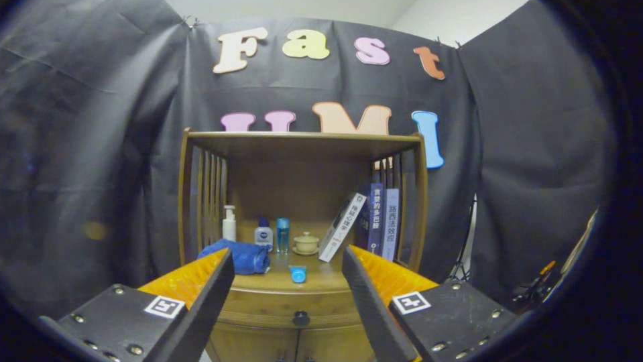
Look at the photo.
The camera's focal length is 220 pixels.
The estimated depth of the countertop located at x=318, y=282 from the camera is 0.486 meters.
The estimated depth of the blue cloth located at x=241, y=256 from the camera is 0.487 meters.
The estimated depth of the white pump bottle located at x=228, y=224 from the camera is 0.646 meters.
